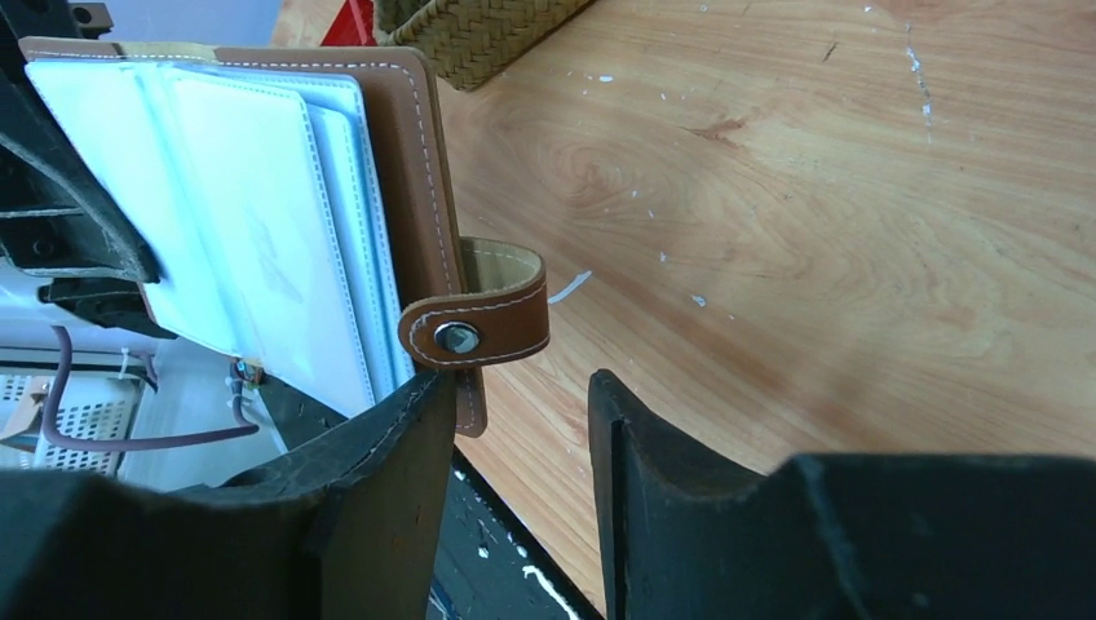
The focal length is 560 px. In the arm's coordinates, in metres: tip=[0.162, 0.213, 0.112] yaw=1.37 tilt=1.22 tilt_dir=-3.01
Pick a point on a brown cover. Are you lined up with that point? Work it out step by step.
Brown cover: at (493, 296)
Where the gripper would land, going straight down: (693, 391)
Gap right in the picture ≈ 0.022 m, after correcting for the viewing angle (in raw pixels, the point is left of the landing spot)
Gap up in the picture ≈ 0.013 m
Picture right, in the arm's axes = (cos(yaw), sin(yaw)) = (cos(1.37), sin(1.37)) = (0.199, 0.980)
Picture up, in the arm's axes = (-sin(yaw), cos(yaw)) = (-0.980, 0.199)
Move = gap right × picture right + gap up × picture up = 0.022 × (0.199, 0.980) + 0.013 × (-0.980, 0.199) = (-0.008, 0.024) m
Target = tip + move = (0.162, 0.213) + (-0.008, 0.024) = (0.154, 0.237) m
Distance to move = √((-0.008)² + 0.024²) = 0.025 m
Lined up (within 0.02 m)? 0.025 ≥ 0.02, so no
